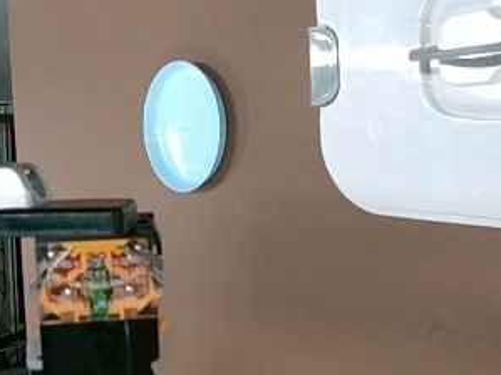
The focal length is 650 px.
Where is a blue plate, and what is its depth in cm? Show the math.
Position in the image: (185, 123)
Endpoints: (185, 62), (185, 191)
Apparent size = 191 - 62 = 129 px
Actual size ~ 18.1 cm
Depth = focal length * actual size / apparent size = 650 * 18.1 / 129 = 91.2 cm
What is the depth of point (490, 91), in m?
0.424
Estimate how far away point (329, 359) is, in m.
0.755
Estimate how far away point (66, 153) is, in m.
1.242
